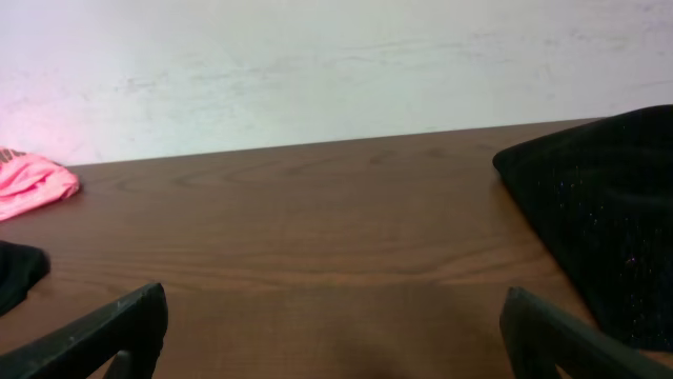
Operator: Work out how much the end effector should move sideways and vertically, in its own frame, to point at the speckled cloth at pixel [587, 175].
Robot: 24.4 cm to the right, 5.3 cm down
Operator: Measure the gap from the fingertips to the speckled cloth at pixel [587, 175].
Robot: around 34.1 cm
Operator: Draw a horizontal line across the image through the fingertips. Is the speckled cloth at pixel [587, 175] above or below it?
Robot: above
